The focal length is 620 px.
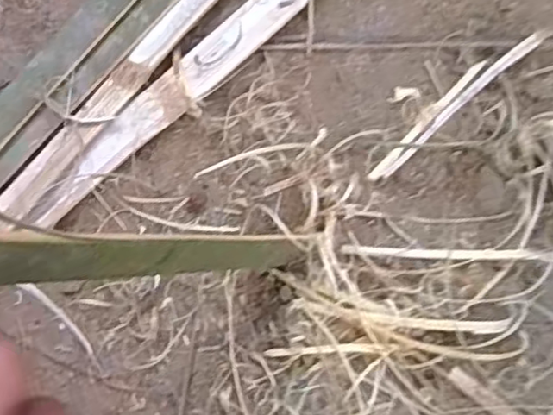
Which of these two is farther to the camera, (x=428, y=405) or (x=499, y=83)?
(x=499, y=83)

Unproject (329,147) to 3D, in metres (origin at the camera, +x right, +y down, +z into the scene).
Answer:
(0.038, -0.046, 0.470)

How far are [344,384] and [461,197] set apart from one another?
15.9 centimetres

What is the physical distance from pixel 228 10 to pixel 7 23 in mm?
183

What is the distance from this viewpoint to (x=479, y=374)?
44.5cm

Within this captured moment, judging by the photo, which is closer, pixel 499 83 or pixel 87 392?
pixel 87 392

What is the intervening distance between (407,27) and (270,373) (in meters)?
0.283

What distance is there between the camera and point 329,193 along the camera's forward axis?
0.454 meters

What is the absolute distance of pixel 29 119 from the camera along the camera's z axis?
0.442m

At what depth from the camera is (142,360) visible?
1.430 ft

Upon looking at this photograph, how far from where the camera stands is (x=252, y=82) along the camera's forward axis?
47.5 cm

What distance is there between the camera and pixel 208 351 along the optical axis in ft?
1.442

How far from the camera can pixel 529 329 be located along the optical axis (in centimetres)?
46.4

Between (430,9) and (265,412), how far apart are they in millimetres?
334

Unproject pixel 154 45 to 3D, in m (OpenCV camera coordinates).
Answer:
(-0.094, -0.125, 0.463)

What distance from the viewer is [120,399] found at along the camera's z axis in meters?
0.434

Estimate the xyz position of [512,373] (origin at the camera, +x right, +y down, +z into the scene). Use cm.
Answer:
(14.9, 10.4, 45.2)

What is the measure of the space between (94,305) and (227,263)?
0.405ft

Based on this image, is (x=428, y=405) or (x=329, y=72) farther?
(x=329, y=72)

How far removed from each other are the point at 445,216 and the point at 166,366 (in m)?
0.223

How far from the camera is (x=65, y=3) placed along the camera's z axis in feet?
1.578
